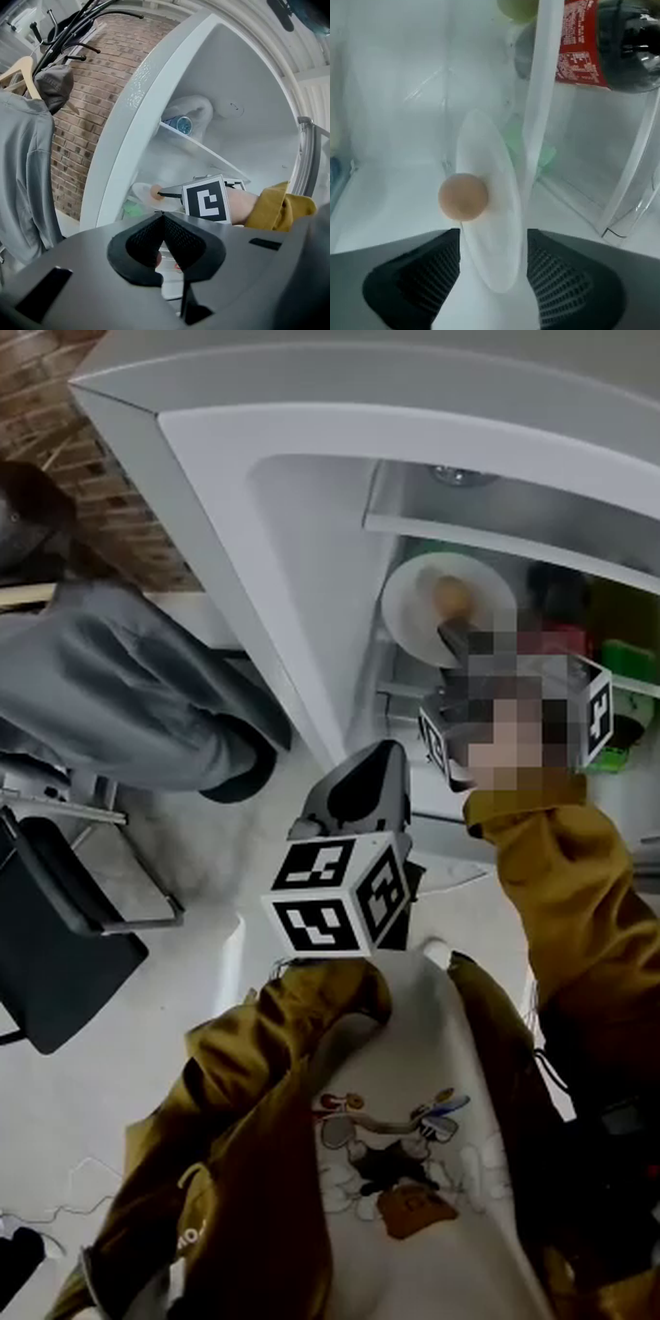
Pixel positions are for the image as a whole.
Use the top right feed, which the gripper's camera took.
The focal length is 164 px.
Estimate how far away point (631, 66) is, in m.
0.097
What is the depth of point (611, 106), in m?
0.302
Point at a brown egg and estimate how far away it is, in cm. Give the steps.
Location: (464, 197)
Endpoints: (463, 173), (463, 221)
Span in pixels = 221 - 173 = 48 px
Actual span ≈ 3.9 cm
Depth = focal length × actual span / span in pixels = 164 × 3.9 / 48 = 13.3 cm
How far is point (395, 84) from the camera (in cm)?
26.4
